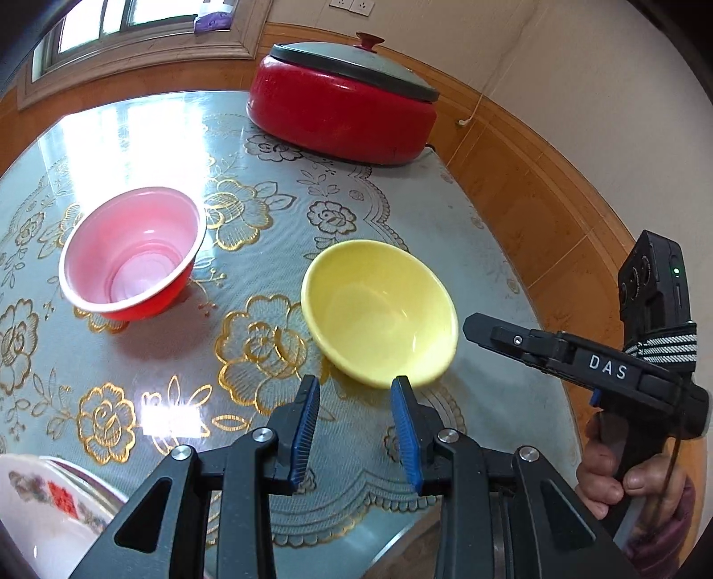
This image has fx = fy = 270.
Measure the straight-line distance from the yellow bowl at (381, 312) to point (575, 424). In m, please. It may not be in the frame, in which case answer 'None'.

0.317m.

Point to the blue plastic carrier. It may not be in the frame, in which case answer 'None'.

None

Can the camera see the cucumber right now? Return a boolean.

False

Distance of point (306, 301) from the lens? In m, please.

0.168m.

